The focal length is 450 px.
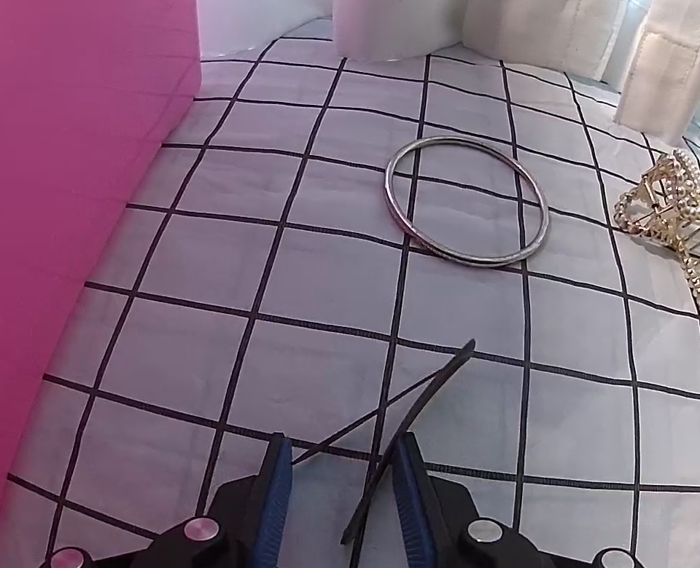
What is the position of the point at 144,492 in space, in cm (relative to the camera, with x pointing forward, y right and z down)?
(11.4, -6.2, 6.1)

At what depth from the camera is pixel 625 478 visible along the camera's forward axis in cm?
12.3

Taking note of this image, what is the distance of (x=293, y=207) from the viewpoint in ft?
0.57

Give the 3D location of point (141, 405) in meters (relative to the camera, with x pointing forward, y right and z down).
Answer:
(0.128, -0.067, 0.038)

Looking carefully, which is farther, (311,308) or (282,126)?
(282,126)

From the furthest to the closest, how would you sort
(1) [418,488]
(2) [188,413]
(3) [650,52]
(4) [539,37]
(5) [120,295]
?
(4) [539,37] → (3) [650,52] → (5) [120,295] → (2) [188,413] → (1) [418,488]

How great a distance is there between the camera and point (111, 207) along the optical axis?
0.508 ft

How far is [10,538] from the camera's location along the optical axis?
0.321ft

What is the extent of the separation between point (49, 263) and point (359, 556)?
0.13m

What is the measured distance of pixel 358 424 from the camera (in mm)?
130

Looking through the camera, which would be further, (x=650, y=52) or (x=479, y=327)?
(x=650, y=52)

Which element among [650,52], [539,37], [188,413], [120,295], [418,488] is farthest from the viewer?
[539,37]

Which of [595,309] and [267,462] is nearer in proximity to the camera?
[267,462]

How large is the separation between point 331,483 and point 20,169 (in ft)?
0.41

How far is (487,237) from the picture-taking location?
0.17m

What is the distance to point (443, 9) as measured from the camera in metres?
0.23

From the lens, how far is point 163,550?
2.55 inches

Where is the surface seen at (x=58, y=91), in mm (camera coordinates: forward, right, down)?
(101, -83, -59)

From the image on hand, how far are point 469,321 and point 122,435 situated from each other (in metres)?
0.12

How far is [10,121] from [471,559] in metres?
0.14

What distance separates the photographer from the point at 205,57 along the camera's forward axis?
236 millimetres

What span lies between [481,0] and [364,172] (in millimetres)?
154

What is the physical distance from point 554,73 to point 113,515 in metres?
0.33
